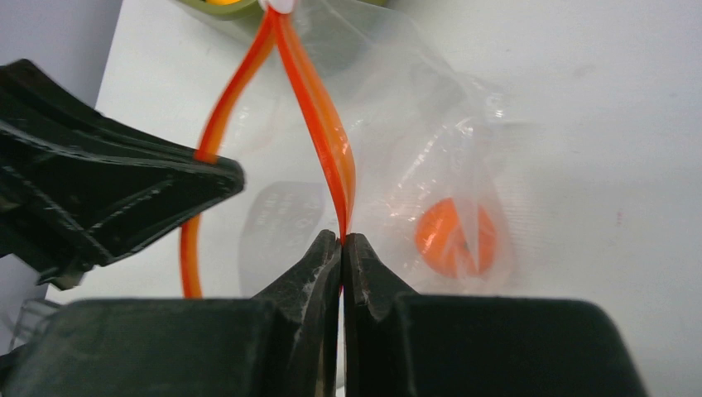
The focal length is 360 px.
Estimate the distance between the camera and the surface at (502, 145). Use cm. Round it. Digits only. 35
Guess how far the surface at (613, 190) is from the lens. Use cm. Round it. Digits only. 31
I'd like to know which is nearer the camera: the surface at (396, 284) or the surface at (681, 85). surface at (396, 284)
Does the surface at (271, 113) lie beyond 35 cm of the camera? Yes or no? Yes.
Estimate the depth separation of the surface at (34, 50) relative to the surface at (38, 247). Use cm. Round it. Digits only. 44
